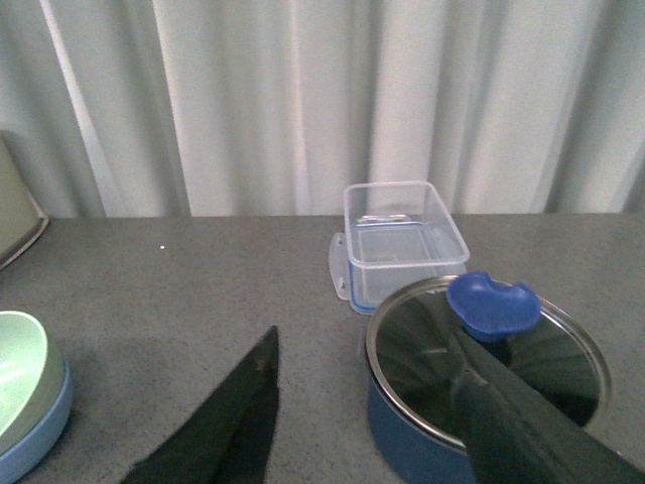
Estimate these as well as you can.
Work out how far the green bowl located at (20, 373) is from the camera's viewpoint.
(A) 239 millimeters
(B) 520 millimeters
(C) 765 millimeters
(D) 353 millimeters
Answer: (D) 353 millimeters
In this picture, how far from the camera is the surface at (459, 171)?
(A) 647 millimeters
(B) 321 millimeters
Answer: (A) 647 millimeters
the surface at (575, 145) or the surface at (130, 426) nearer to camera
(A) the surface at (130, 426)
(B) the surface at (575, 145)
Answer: (A) the surface at (130, 426)
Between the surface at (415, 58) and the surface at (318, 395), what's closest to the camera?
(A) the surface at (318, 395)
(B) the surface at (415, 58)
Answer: (A) the surface at (318, 395)
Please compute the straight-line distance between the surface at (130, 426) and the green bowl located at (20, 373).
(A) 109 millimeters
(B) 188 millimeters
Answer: (A) 109 millimeters
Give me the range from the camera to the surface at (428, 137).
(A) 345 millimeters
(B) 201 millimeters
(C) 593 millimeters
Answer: (C) 593 millimeters
